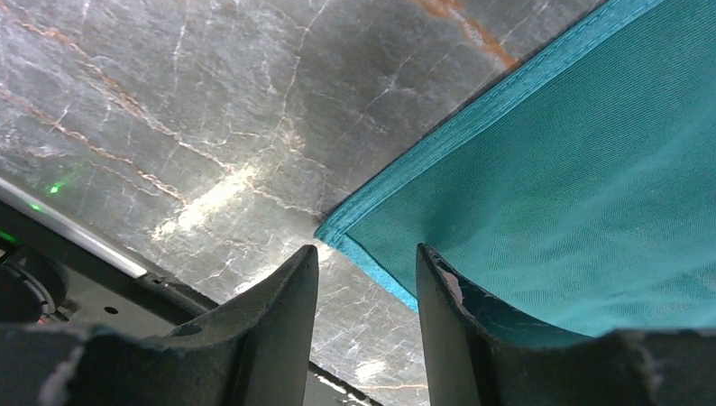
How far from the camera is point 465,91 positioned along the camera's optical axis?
114mm

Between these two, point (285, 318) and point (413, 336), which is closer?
point (285, 318)

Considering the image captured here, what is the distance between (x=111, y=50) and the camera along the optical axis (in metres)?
0.11

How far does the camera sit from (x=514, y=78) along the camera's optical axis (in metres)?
0.11

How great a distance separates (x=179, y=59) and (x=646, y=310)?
0.22m

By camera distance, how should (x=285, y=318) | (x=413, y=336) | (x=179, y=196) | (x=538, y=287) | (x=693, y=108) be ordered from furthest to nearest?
(x=413, y=336) > (x=538, y=287) > (x=179, y=196) > (x=693, y=108) > (x=285, y=318)

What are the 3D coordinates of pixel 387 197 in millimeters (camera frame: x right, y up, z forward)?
(11, 2, 140)

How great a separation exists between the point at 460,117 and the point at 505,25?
0.03 m

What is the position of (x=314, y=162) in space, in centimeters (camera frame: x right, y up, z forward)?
(-1.5, 1.4, 13.4)

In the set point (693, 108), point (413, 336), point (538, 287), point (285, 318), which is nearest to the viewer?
point (285, 318)

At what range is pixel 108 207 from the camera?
0.507ft

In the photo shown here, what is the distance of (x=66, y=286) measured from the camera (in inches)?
6.82

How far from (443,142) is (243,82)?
64 millimetres

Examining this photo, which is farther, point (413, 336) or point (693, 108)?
point (413, 336)

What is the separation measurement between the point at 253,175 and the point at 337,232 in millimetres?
38

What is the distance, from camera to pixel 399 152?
13.0 cm

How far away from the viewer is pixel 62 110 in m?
0.13

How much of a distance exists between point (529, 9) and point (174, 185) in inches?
5.05

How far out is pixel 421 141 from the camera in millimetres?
125

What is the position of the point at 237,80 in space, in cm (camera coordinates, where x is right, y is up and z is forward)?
(-3.5, 3.6, 11.6)

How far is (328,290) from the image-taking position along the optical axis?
181 mm

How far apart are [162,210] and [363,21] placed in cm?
10.6
